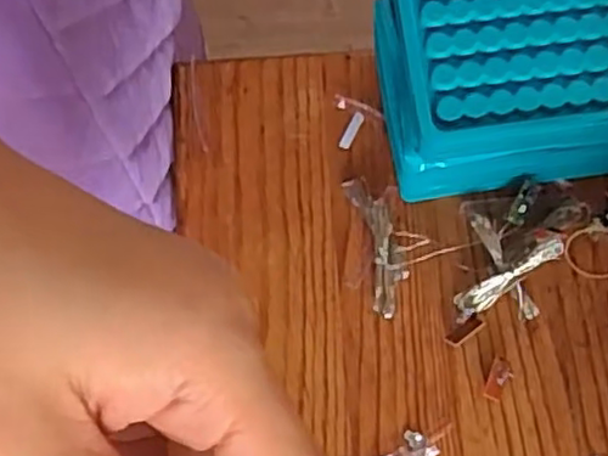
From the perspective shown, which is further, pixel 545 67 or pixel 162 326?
pixel 545 67

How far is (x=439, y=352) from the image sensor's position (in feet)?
1.261

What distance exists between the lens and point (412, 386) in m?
0.380

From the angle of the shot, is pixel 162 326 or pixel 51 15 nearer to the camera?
pixel 162 326

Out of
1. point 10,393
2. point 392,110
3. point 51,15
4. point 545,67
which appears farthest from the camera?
point 392,110

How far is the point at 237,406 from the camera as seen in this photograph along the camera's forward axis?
0.132 meters

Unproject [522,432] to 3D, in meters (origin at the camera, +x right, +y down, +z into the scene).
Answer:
(0.109, 0.101, 0.366)

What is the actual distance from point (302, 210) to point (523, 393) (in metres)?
0.151

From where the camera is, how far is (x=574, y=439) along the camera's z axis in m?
0.361

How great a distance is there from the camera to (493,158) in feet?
1.214

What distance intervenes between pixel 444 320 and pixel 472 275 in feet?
0.091

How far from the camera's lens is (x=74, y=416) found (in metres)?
0.132

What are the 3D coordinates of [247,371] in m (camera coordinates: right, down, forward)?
(-0.010, 0.025, 0.132)

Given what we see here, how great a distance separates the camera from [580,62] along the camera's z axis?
13.62 inches

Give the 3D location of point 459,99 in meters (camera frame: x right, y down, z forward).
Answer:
(0.069, -0.055, 0.345)

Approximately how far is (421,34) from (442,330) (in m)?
0.142

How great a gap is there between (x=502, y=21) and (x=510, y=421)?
187 millimetres

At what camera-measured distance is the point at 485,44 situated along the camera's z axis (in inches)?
13.91

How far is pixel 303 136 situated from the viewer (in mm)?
433

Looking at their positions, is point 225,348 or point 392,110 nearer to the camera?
point 225,348

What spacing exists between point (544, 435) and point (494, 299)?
73 millimetres

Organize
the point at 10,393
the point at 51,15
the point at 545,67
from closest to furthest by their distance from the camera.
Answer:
the point at 10,393 → the point at 51,15 → the point at 545,67

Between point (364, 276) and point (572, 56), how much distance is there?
0.144 m
